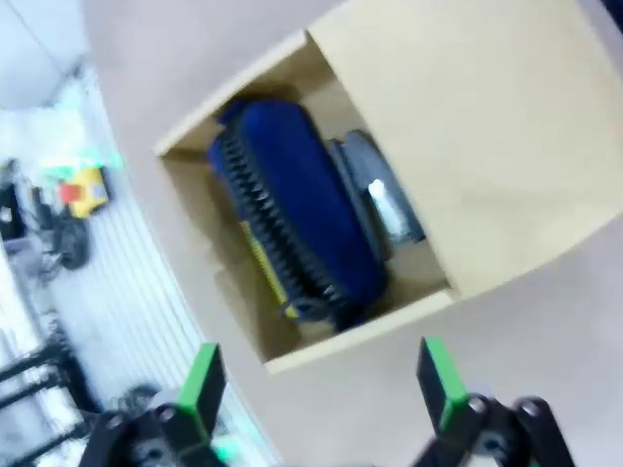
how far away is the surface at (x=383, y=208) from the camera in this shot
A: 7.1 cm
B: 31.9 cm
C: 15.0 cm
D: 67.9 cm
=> B
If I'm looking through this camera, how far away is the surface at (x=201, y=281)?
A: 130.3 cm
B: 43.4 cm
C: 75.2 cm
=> B
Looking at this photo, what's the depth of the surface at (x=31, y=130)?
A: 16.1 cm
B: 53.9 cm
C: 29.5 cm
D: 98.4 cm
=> B
